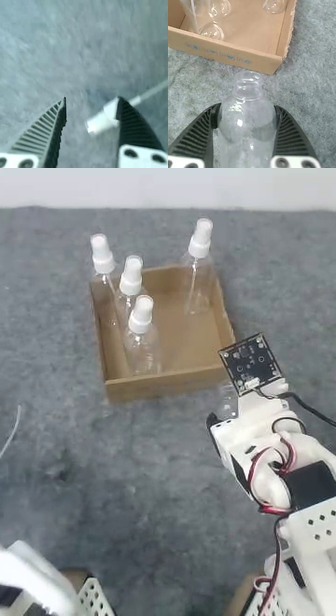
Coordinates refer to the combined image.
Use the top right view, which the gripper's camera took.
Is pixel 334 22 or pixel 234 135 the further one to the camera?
pixel 334 22

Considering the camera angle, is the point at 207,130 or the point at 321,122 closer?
the point at 207,130

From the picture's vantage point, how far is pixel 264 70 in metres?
0.211

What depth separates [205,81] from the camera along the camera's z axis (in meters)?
0.214

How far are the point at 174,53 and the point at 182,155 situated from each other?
18.2 cm

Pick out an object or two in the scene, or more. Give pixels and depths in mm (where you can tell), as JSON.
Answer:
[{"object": "uncapped clear plastic bottle", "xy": [245, 87]}, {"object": "brown cardboard box", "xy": [219, 53], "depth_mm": 195}]

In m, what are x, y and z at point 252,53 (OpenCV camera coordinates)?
(0.001, -0.034, 0.173)

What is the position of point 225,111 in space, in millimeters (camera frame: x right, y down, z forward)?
(-20, 21, 122)

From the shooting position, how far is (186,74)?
21.5cm

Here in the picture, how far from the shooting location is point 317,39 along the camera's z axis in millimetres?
243

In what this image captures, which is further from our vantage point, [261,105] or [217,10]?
[217,10]

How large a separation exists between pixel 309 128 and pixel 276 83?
0.071 metres

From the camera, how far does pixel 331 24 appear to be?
0.253m

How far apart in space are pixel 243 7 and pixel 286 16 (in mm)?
71

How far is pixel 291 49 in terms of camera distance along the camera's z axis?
0.235m

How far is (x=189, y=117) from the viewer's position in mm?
200

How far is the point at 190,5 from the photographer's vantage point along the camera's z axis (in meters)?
0.229

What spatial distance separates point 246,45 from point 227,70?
0.048 meters
